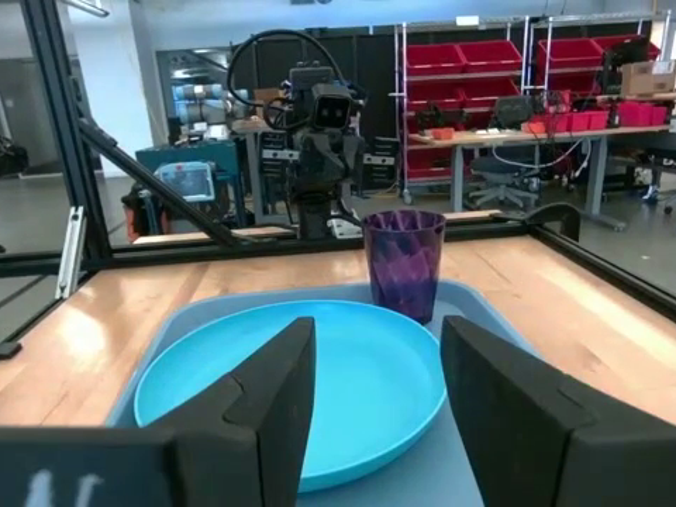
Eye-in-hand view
(1) How far am I from the plate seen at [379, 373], measured at the fingertips? Measure in centimeters. A rough figure will do.
Solution: 31 centimetres
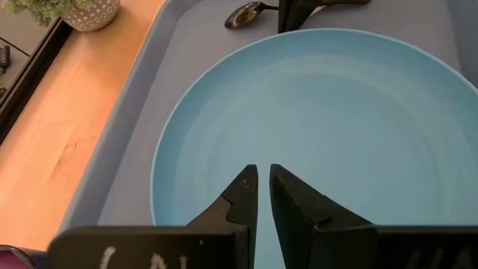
(2) How far am I from the plate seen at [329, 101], measured at the fingertips? Measure in centimeters. A rough figure will do.
Solution: 14 centimetres
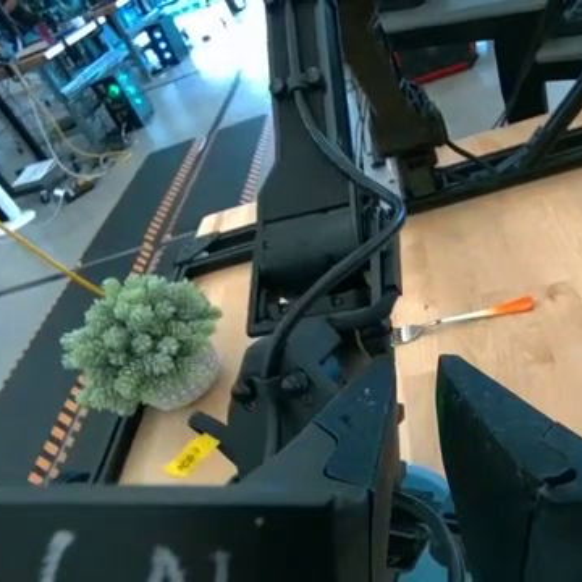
(3) How far am I from the orange-handled fork, measured at the fingertips? Measure in centimeters. A rough figure will do.
Solution: 44 centimetres
